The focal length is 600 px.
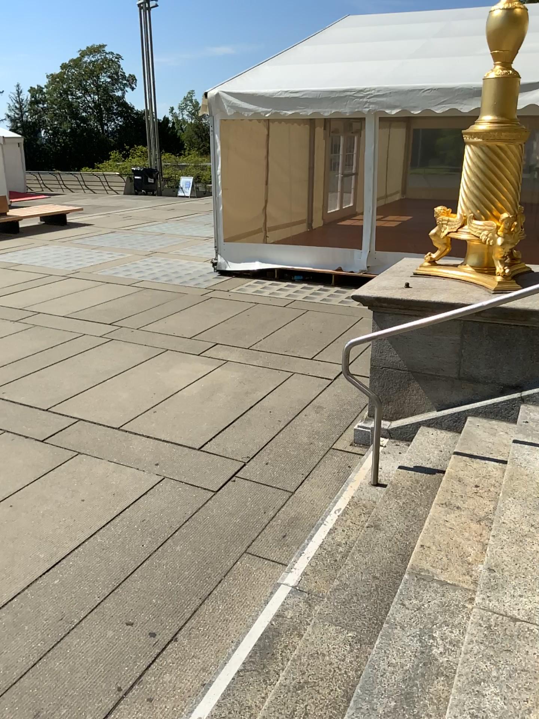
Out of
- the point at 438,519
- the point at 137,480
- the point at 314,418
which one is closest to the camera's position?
the point at 438,519

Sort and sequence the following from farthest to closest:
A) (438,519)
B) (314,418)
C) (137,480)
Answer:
1. (314,418)
2. (137,480)
3. (438,519)

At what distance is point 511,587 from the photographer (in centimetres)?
217

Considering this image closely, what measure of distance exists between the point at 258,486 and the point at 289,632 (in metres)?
1.38

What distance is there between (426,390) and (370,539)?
1.47 m

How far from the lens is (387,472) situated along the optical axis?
146 inches

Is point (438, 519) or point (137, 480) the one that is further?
point (137, 480)

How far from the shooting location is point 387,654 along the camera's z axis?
207cm

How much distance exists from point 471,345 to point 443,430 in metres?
0.59

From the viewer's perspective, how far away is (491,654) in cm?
192

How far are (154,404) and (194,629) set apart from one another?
2416 mm

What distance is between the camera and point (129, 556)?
10.5ft

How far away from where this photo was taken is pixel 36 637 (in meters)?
2.68

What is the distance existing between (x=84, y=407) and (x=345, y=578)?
2.90 m

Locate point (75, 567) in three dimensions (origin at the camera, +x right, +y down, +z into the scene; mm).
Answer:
(-1005, 1126, 3115)

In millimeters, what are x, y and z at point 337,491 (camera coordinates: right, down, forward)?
(429, 876, 3738)

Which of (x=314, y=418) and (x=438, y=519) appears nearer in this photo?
(x=438, y=519)

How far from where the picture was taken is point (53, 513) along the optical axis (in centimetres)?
355

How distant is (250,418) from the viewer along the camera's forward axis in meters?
4.72

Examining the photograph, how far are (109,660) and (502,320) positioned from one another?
2.88m

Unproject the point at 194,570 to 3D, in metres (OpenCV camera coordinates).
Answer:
(-0.39, 1.14, 3.10)

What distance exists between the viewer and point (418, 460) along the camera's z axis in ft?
12.1
